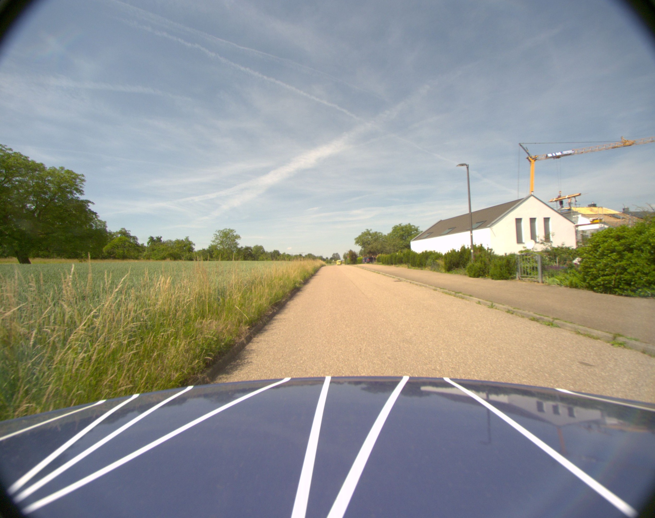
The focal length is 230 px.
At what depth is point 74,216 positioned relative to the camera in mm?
35559

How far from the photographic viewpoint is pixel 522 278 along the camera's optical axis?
401 inches

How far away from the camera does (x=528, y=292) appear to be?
8.07 m

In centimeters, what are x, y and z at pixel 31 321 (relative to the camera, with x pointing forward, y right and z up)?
(202, -261, -53)

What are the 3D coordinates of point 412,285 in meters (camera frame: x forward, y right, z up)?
(12.31, 4.50, -1.27)

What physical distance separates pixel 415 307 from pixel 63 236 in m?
44.1

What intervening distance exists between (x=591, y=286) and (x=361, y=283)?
968cm

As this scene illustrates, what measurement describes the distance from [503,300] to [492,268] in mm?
4673

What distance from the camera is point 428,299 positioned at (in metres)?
8.63

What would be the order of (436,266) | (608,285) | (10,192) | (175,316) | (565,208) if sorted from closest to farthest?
(175,316) → (608,285) → (436,266) → (10,192) → (565,208)

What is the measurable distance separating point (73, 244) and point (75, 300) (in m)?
38.9

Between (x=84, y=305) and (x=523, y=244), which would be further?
(x=523, y=244)

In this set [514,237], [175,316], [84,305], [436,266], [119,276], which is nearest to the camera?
[175,316]

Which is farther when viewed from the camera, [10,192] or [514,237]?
[10,192]

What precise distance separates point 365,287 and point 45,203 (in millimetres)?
42097

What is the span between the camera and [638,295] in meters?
5.85

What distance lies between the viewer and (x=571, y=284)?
7.36m

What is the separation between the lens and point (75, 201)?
107ft

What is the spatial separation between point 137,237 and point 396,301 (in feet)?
275

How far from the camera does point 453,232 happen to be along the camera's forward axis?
996 inches

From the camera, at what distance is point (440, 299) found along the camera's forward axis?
8453 mm

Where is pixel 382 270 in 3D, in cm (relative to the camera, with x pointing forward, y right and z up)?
(2426, 571, -93)

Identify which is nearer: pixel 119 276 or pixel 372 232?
pixel 119 276
